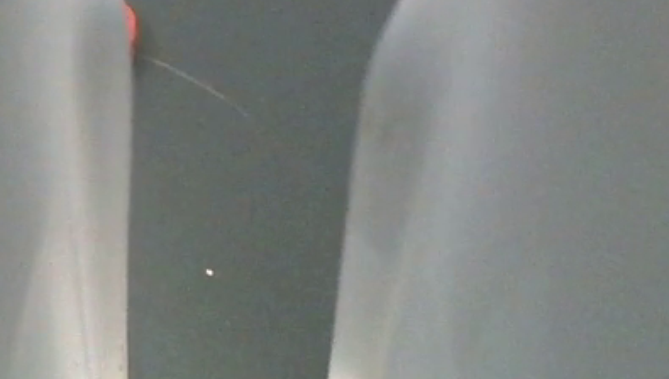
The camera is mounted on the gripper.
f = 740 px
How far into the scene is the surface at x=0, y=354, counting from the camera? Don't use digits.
twenty-four centimetres
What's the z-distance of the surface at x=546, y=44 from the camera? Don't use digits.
thirty-five centimetres
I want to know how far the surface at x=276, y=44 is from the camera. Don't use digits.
thirty-three centimetres
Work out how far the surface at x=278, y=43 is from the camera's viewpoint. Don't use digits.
thirty-three centimetres
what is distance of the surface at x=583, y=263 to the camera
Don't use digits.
thirty centimetres
